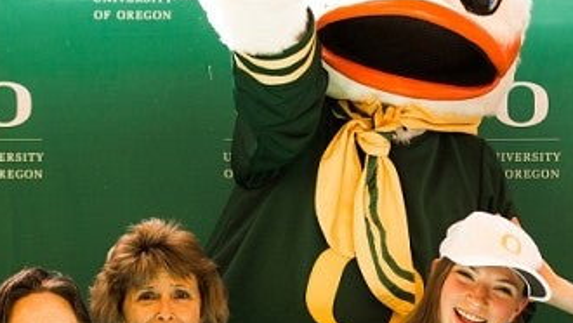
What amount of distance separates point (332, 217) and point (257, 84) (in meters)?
0.34

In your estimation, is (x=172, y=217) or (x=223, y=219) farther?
(x=172, y=217)

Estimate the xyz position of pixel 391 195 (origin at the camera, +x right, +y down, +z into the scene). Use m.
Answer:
(0.21, 0.07, 3.10)

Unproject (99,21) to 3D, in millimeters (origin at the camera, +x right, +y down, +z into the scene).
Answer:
(-454, -340, 3845)

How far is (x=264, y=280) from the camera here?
10.3ft

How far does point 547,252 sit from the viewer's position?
150 inches

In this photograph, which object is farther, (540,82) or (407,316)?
(540,82)

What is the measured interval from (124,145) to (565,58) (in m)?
1.11

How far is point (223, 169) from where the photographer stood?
382 centimetres

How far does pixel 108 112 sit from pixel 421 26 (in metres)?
1.05

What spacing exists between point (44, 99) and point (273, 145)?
984 mm

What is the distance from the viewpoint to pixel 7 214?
3856 millimetres

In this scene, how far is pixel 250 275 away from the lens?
124 inches

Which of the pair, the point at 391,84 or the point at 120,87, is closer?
the point at 391,84

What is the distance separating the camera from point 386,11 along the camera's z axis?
305 centimetres

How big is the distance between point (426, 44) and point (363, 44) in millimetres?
127

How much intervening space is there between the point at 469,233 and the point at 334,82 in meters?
0.47

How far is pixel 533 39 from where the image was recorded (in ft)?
12.5

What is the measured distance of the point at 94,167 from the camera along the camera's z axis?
3844 mm

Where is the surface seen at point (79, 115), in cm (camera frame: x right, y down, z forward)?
(-51, -11, 385)

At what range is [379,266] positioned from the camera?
307cm
